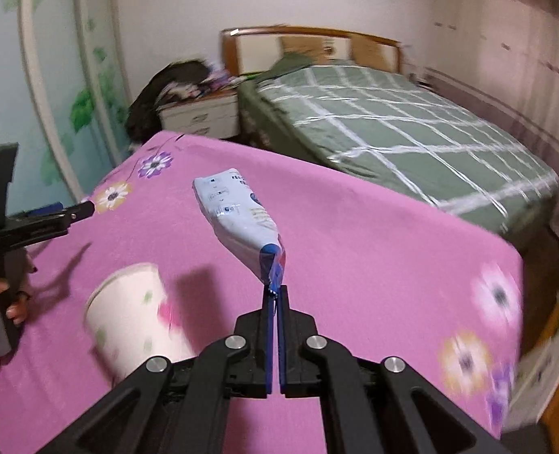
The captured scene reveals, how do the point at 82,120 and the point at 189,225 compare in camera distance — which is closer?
the point at 189,225

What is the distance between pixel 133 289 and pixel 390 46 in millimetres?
3009

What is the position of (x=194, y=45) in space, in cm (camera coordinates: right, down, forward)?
(-70.2, -153.8, 159.6)

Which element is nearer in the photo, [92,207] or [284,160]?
[92,207]

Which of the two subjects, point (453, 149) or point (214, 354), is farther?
point (453, 149)

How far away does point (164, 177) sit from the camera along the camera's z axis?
342mm

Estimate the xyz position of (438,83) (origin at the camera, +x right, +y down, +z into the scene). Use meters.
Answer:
(1.975, -1.774, 2.229)

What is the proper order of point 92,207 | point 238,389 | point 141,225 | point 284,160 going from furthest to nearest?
point 284,160 > point 141,225 > point 92,207 > point 238,389

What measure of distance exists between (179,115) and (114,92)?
0.562m

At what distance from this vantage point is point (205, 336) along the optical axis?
18.1 centimetres

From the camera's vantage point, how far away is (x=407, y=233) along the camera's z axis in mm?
244

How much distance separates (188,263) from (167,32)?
2.210m

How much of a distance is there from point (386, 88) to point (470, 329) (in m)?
2.082

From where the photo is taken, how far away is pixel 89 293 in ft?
0.668

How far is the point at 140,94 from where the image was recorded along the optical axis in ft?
5.167

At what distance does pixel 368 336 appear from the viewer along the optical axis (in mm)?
178

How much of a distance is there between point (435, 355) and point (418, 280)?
7.6 cm

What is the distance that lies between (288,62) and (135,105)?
1.255 meters

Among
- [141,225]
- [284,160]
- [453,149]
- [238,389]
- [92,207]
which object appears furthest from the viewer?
[453,149]

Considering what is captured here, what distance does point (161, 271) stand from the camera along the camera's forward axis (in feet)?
0.745

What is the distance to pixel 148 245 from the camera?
252 millimetres

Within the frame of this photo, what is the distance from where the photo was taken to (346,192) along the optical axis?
28.6cm

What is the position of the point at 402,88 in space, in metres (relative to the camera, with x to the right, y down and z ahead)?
(1.082, -1.215, 1.739)
